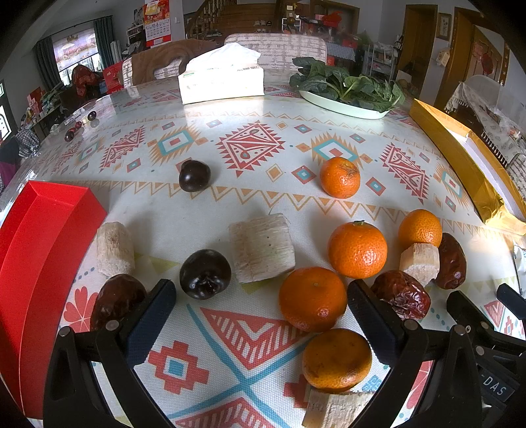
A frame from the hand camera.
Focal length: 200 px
> Please tell me the depth of the red date seen at (395, 287) as seen from the camera.
I'd say 8.8 centimetres.
> For a two-finger grasp, how wide is the pale cut chunk seen at (262, 244)?
I'd say 2.9 centimetres.
> How distant is the pale cut chunk seen at (262, 244) from the red date seen at (395, 287)?
approx 7.6 centimetres
> Find the depth of the tissue box seen at (243, 81).
Around 26.4 centimetres.
> Could you estimate how far the pale cut chunk seen at (262, 244) is from the camera?
I'd say 9.7 centimetres.
